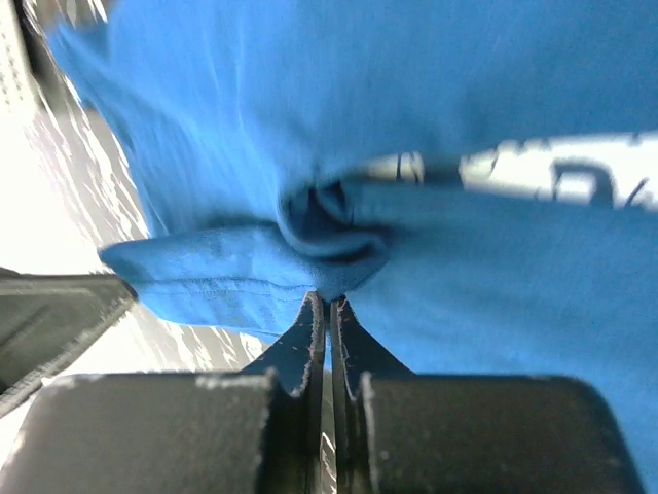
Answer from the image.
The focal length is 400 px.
what depth is point x=382, y=320 at
[cm] Return JSON.
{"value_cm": 17.6}
Depth of point x=349, y=344 from the viewer in cm? Return JSON.
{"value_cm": 9.6}
Tell me how far into the scene point x=19, y=291 sits, measured from the camera. [cm] Return JSON.
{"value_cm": 18.5}
Estimate depth: point x=594, y=231. [cm] Return JSON.
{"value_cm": 10.7}
